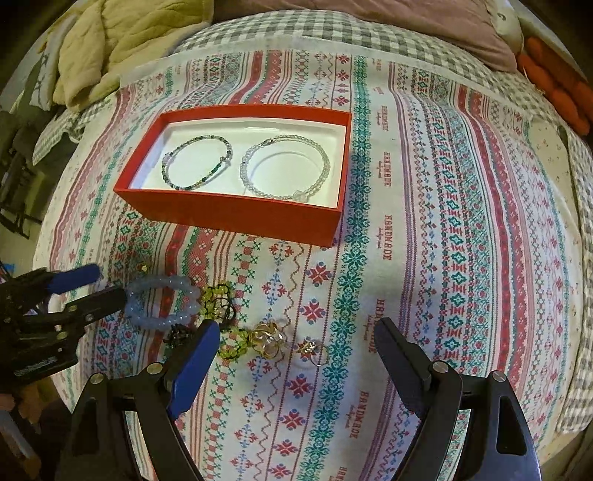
Looking at this photo, is the red box at column 237, row 214 or the patterned cloth at column 444, row 221 farther from where the picture was taken? Use a full sentence. Seen from the camera, of the red box at column 237, row 214 and the patterned cloth at column 444, row 221 the further one is the patterned cloth.
How much distance separates the camera from the spot at column 255, row 161 (cm)? Round it. Use a full sentence. The camera is separated from the spot at column 255, row 161 by 16 cm.
Please identify which of the spot at column 324, row 289 and the spot at column 400, row 150 is nearest the camera. Use a full sentence. For the spot at column 324, row 289 versus the spot at column 400, row 150, closer to the camera is the spot at column 324, row 289.
Which sits in front relative to the camera, the spot at column 180, row 225 or the spot at column 383, row 372? Use a full sentence. From the camera's viewpoint, the closer of the spot at column 180, row 225 and the spot at column 383, row 372 is the spot at column 383, row 372.
